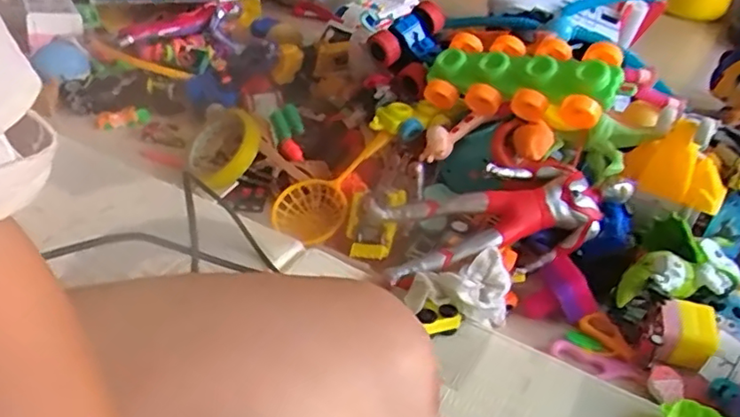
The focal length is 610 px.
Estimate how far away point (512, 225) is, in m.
0.531
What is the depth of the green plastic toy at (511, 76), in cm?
60.8
